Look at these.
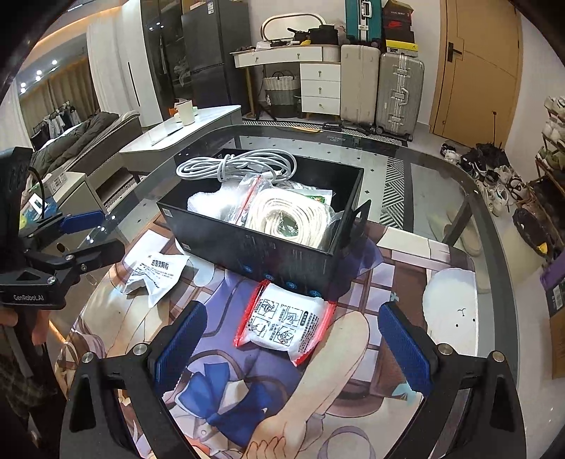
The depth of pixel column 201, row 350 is 16.0 cm.
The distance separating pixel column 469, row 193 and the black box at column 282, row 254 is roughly 42.3 cm.
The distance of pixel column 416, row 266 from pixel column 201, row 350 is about 22.7 cm.
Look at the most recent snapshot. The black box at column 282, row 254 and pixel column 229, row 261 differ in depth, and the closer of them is the black box at column 282, row 254.
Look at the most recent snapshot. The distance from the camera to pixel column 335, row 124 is 155.0 cm.
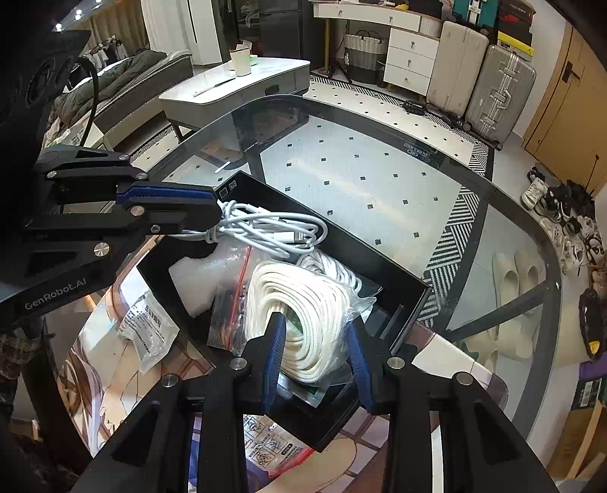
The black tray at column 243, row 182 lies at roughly 18.0 cm from the camera.
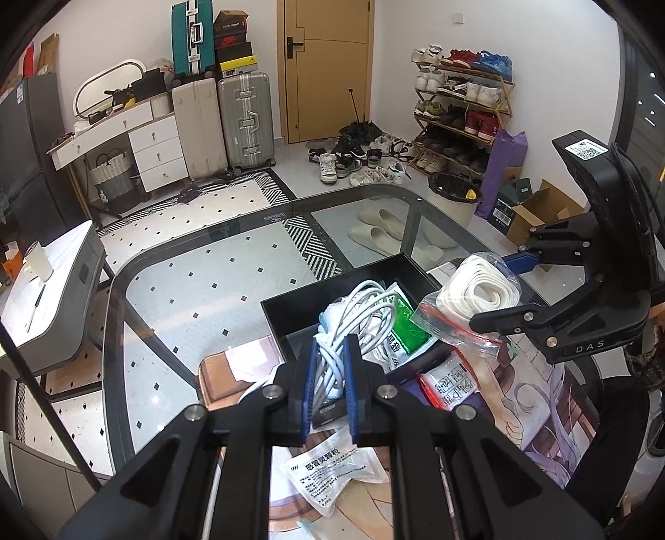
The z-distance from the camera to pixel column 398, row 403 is 7.1 cm.
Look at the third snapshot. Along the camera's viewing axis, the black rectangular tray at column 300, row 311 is 27.2 cm out.
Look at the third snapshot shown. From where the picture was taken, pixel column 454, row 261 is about 39.4 cm away.
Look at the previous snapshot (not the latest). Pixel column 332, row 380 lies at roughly 12.4 cm from the camera.
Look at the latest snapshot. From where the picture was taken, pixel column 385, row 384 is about 8.2 cm away.
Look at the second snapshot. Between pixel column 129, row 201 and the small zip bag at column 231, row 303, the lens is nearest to pixel column 129, row 201.
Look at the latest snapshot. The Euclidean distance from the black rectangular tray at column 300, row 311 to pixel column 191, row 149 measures 164.6 cm.
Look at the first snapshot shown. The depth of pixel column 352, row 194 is 17.0 cm.
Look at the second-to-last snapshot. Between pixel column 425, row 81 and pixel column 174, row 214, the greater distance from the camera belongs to pixel column 425, row 81.
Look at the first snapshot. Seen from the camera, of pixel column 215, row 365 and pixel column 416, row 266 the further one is pixel column 416, row 266.
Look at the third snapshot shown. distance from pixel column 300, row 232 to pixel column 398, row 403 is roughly 111.9 cm
